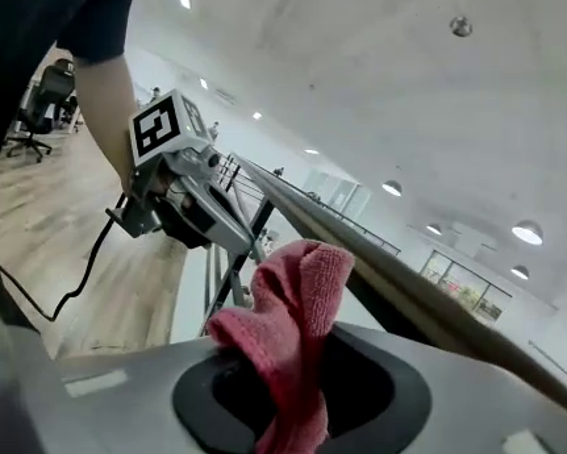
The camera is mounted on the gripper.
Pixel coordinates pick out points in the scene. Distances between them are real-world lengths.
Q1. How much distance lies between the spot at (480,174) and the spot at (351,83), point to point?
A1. roughly 3.21 m

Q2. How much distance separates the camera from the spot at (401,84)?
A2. 2.48 m from the camera.

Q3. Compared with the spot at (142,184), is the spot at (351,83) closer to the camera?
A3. no

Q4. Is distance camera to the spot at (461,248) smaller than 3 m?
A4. no

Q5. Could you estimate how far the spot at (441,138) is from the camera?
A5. Estimated at 2.92 m.

